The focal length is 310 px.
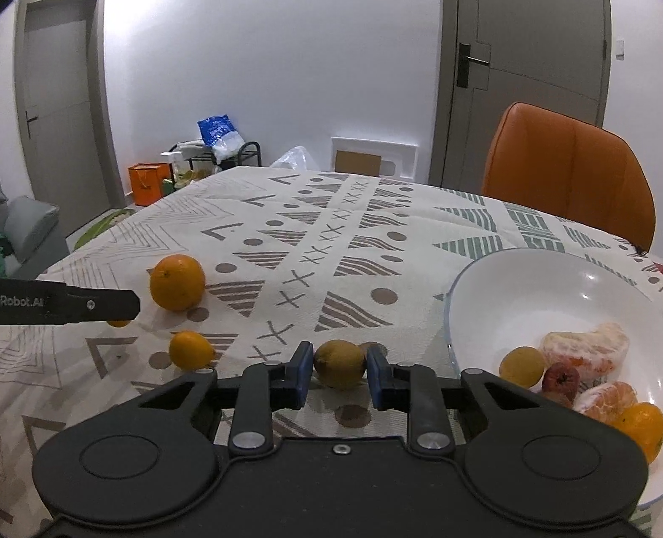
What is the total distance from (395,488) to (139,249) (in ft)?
1.080

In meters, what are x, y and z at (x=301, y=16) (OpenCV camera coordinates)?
(-0.173, -1.372, 1.295)

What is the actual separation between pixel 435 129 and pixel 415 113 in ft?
0.413

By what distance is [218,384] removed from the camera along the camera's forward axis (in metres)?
0.086

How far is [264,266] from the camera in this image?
0.833 ft

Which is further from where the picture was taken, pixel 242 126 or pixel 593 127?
pixel 242 126

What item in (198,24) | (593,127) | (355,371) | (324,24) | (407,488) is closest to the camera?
(407,488)

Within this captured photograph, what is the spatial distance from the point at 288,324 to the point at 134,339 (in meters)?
0.116

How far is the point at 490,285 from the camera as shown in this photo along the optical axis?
196mm

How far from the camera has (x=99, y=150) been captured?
1986 mm

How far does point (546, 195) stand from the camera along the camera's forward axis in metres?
0.556

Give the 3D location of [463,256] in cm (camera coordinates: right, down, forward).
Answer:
(12.0, -1.2, 27.1)

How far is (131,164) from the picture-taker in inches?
87.75

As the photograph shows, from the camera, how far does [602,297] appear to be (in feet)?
0.604

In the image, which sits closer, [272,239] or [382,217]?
[272,239]

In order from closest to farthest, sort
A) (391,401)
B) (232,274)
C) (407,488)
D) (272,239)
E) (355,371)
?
(407,488) < (391,401) < (355,371) < (232,274) < (272,239)

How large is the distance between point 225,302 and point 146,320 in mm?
66

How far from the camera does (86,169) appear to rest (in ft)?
6.331

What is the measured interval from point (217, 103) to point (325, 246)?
194.1 centimetres

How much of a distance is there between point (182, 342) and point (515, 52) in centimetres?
171.2

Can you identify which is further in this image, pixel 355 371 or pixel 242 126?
pixel 242 126

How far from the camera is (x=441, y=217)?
33.5 cm

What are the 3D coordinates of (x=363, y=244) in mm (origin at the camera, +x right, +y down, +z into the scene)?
(28, -22, 281)
